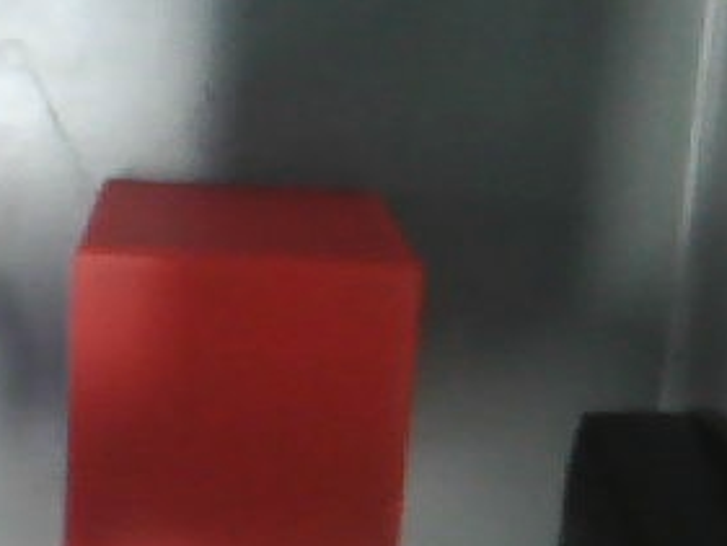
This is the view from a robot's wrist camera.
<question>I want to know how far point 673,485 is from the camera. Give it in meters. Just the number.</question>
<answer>0.111</answer>
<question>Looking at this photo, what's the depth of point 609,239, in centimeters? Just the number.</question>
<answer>16.9</answer>
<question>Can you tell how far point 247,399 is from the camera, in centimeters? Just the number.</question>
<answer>13.3</answer>
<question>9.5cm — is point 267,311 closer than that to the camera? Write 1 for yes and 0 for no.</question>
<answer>0</answer>
